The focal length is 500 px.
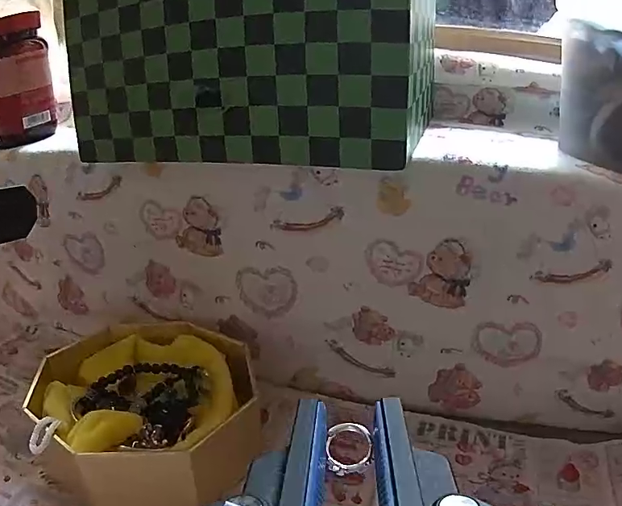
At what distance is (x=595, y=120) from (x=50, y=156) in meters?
0.32

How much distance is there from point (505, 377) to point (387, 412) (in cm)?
16.6

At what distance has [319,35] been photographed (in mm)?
184

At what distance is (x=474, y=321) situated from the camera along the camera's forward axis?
0.24 metres

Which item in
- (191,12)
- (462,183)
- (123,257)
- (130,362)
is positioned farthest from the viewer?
(123,257)

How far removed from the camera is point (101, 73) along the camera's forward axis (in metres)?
0.22

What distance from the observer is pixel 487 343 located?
241mm

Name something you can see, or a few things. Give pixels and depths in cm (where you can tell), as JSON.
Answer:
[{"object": "octagonal tan box", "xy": [156, 466], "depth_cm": 18.4}, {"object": "green checkered box", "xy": [245, 23], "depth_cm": 19.0}, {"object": "brown pill bottle", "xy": [19, 80], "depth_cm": 30.7}, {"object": "silver ring", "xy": [347, 450]}, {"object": "black bead string", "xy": [144, 386]}]

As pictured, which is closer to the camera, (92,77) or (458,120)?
(92,77)

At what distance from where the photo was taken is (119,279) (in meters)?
0.31

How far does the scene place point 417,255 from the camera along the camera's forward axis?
0.768ft

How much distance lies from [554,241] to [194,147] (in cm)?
17.4

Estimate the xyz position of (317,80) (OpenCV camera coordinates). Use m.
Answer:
(0.002, -0.070, 0.193)

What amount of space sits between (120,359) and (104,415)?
6.8 cm

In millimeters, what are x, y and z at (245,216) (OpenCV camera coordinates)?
(-34, -19, 257)

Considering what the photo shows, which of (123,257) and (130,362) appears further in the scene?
(123,257)

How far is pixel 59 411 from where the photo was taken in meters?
0.21

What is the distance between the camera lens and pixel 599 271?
20.9 centimetres
